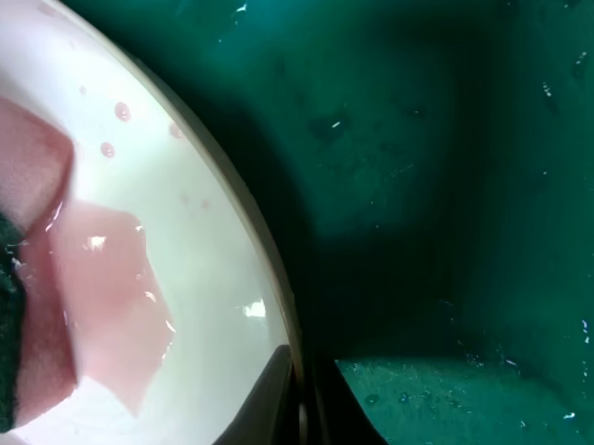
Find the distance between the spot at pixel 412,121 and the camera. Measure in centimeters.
7.7 centimeters.
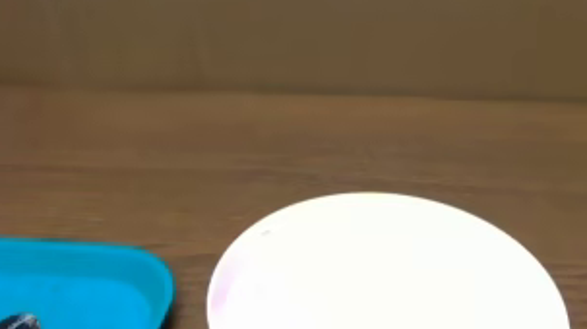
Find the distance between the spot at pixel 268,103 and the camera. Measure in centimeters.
61.7 centimeters.
